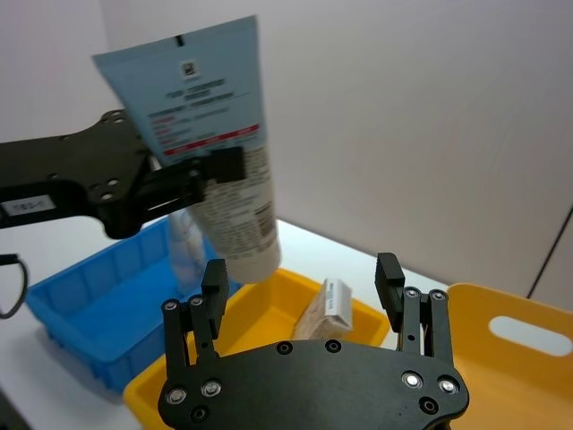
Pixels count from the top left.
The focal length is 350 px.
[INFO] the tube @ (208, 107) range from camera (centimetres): 16.3
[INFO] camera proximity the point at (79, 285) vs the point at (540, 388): point at (540, 388)
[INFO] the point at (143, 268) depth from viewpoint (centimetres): 55.5
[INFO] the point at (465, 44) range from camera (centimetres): 42.2
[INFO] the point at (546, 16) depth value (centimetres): 37.1
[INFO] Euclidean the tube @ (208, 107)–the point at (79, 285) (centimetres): 42.0
